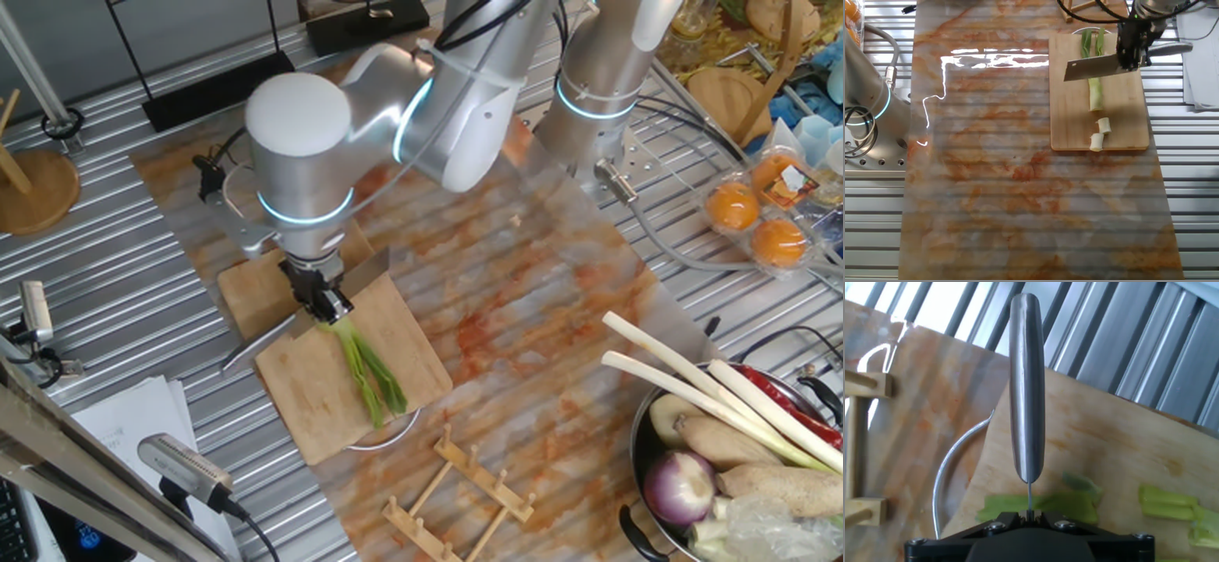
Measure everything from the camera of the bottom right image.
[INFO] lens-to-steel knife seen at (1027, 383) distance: 16.0 centimeters
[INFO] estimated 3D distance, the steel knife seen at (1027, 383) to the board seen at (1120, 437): 16.2 centimeters
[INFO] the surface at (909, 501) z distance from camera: 32.2 centimeters
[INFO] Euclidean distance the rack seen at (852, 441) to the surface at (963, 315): 15.2 centimeters
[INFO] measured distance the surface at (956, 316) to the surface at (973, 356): 4.1 centimeters
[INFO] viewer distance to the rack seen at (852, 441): 31.8 centimeters
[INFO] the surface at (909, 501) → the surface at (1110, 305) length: 25.6 centimeters
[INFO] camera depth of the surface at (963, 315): 32.7 centimeters
